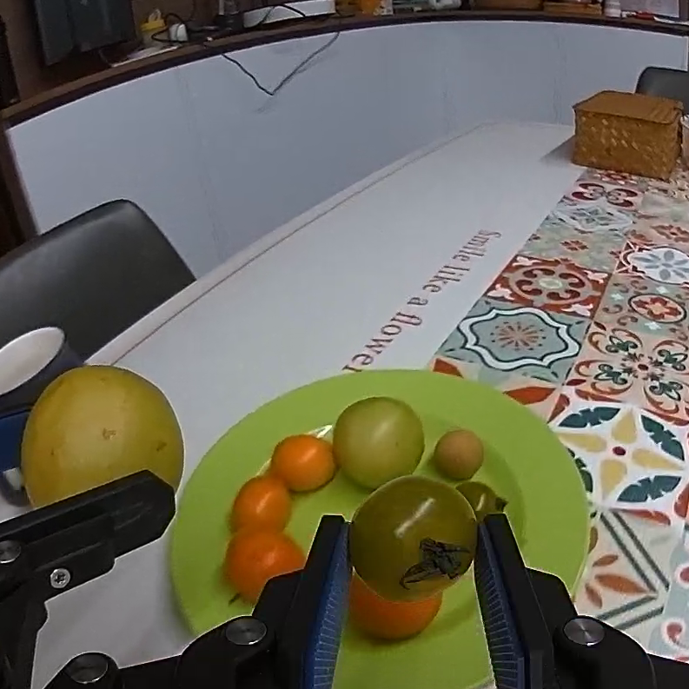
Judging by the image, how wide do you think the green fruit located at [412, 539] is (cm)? ~2.9 centimeters
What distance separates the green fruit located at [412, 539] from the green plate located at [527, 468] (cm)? ~18.8 centimeters
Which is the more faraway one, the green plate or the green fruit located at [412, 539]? The green plate
